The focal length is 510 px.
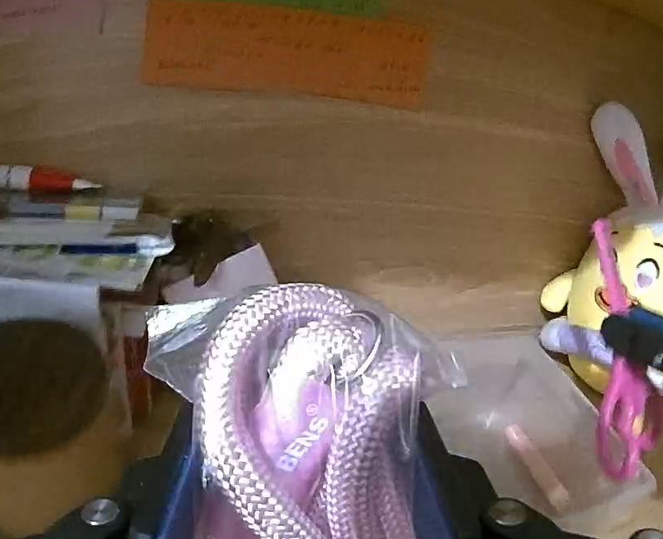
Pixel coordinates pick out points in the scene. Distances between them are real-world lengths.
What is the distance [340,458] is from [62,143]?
1.020ft

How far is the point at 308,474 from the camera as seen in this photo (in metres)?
0.104

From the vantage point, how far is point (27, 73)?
0.282 meters

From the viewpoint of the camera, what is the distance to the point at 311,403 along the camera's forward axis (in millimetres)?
110

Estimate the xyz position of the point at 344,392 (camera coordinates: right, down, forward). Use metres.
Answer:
(0.003, 0.028, 0.112)

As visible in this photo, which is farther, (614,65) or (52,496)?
(614,65)

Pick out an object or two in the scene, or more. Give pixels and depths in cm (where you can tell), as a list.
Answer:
- brown lidded canister [20, 399]: 18.0 cm
- clear plastic bag [299, 514]

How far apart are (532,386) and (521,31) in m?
0.310

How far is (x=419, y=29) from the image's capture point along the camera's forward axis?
34.5 centimetres

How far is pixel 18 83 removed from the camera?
28.2 cm

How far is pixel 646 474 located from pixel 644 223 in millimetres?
234

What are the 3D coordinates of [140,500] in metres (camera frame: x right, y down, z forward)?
(-0.033, 0.040, 0.076)

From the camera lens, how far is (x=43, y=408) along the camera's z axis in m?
0.179

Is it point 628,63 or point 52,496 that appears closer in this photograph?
point 52,496

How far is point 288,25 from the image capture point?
321mm

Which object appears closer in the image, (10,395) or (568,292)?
(10,395)

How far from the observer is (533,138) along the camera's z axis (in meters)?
0.415

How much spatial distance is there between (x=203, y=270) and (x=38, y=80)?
18.0cm
